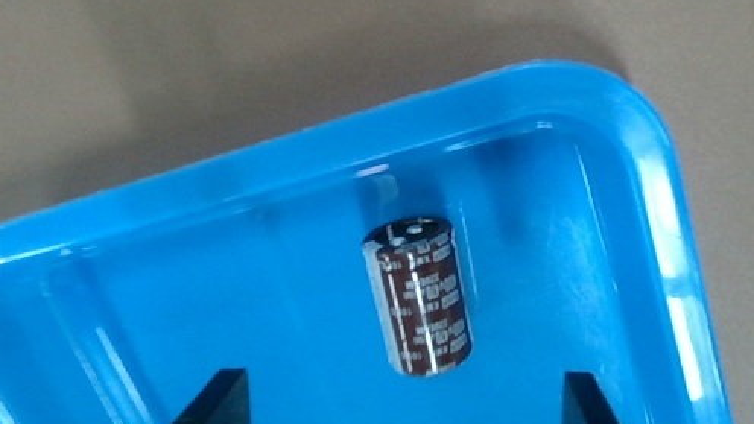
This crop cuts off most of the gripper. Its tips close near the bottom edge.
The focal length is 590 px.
fingertips to the blue tray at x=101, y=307 under 21 cm?
Answer: yes
How far must I push the gripper forward so the fingertips line up with the dark cylindrical capacitor? A rough figure will do. Answer in a sentence.
Answer: Along the gripper's pointing direction, the dark cylindrical capacitor lies ahead of the fingertips by 2 cm.
